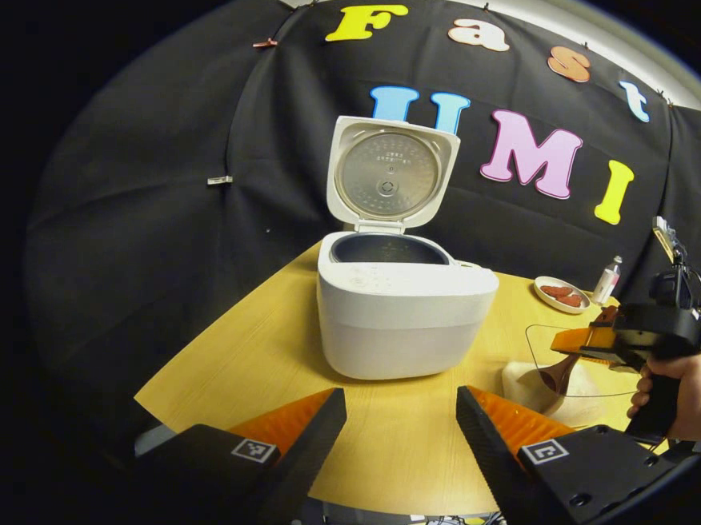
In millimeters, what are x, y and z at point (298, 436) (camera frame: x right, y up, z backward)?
(-28, -87, -88)

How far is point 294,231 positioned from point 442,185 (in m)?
0.605

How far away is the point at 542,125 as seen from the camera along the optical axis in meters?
0.562

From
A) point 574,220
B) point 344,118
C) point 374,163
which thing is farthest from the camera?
point 574,220

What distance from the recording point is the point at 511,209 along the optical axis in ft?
2.269

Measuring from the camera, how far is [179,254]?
724 millimetres

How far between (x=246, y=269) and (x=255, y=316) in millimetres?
563

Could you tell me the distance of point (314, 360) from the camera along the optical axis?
38.5cm

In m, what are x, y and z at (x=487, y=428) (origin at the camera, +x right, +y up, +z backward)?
(0.058, -0.086, -0.080)

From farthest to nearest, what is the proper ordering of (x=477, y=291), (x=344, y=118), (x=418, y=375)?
(x=344, y=118)
(x=418, y=375)
(x=477, y=291)

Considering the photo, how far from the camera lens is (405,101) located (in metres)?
0.666

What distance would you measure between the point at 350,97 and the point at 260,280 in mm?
856

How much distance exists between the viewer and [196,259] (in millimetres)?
800

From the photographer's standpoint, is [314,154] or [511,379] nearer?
[511,379]

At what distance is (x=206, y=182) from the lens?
0.758 m

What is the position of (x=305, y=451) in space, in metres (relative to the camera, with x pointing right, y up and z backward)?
(-0.024, -0.087, -0.077)

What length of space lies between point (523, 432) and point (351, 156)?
49.5 centimetres

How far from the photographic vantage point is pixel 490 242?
29.23 inches

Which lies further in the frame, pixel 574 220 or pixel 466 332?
pixel 574 220

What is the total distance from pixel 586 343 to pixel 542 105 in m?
0.893

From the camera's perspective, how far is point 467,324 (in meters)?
0.296

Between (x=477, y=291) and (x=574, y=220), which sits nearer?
(x=477, y=291)

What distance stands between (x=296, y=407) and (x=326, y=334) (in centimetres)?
20.3
